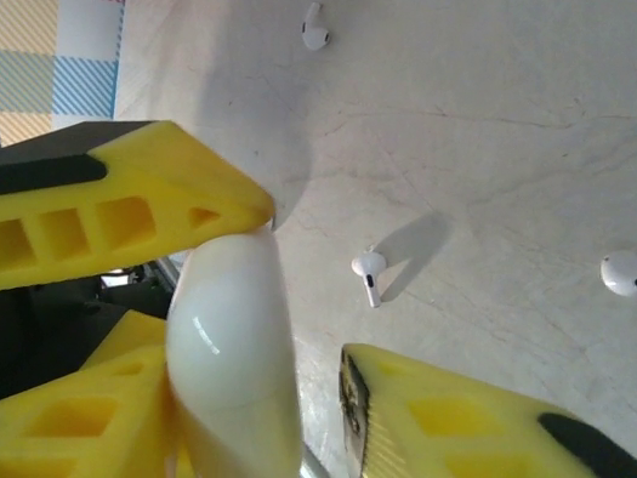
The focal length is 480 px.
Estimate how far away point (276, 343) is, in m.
0.076
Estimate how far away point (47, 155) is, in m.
0.091
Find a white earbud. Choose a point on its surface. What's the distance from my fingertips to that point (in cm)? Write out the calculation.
Where the fingertips would meet: at (262, 368), depth ≈ 9.3 cm
White earbud: at (316, 35), depth ≈ 31.0 cm
Ahead = object depth − fingertip depth = 31.0 − 9.3 = 21.7 cm
Right of the fingertips ≈ 3.8 cm
Down from the fingertips ≈ -13.5 cm
Total distance = √(ahead² + right² + down²) = √(21.7² + 3.8² + (-13.5)²) = 25.8 cm
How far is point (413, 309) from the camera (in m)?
0.263
